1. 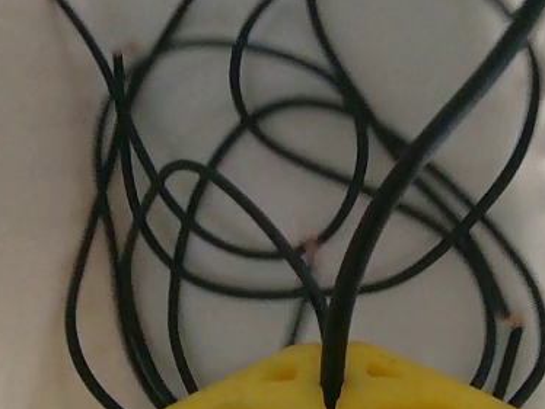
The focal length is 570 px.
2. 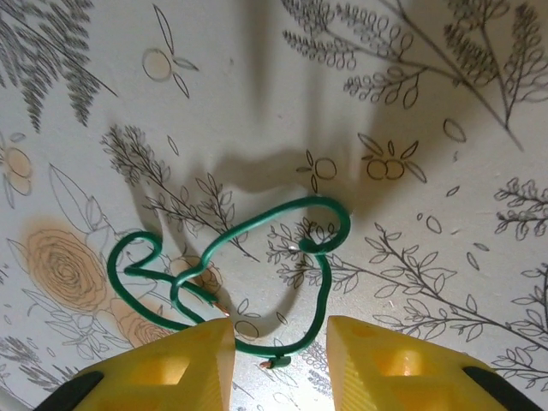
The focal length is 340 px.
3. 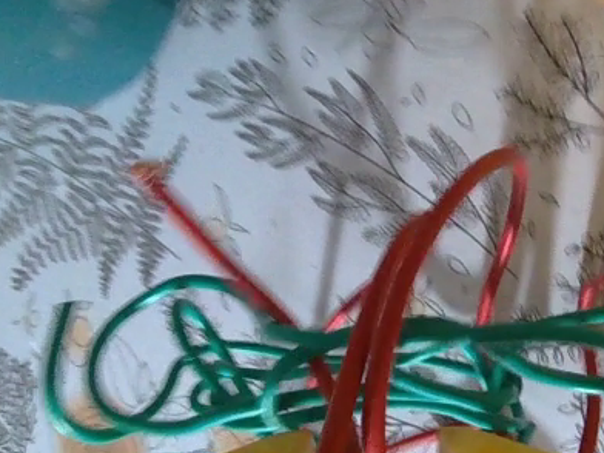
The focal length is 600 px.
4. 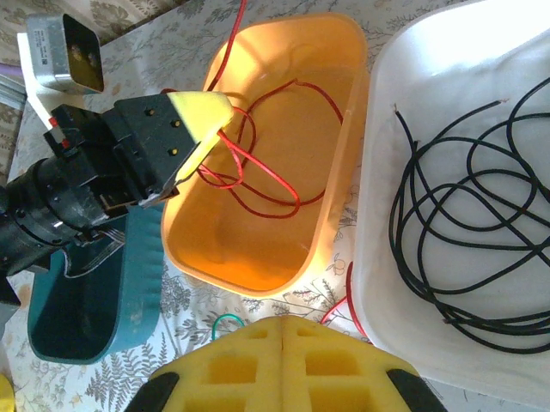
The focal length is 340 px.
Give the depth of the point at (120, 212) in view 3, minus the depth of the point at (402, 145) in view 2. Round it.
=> 12 centimetres
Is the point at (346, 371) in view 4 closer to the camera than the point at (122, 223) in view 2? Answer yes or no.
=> yes
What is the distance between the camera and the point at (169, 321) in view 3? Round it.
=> about 19 centimetres
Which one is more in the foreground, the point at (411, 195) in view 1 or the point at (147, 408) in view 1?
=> the point at (411, 195) in view 1
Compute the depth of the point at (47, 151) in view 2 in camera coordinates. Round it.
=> about 11 centimetres
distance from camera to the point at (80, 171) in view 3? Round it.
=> about 21 centimetres
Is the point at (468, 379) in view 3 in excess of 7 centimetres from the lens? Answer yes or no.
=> yes
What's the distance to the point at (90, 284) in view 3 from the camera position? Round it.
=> about 21 centimetres
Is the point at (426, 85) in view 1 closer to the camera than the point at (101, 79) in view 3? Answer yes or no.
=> yes
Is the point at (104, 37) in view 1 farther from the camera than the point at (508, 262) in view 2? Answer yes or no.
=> yes
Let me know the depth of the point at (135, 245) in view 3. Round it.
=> about 20 centimetres
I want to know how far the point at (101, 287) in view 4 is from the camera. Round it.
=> about 43 centimetres
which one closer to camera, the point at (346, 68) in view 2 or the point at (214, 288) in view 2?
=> the point at (346, 68) in view 2
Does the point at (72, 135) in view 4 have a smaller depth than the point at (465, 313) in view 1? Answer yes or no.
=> no
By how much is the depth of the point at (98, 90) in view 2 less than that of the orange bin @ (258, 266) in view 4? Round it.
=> 23 centimetres
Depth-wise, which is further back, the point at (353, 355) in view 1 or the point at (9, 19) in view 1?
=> the point at (9, 19) in view 1
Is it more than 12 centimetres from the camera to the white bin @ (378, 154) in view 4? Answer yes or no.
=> yes
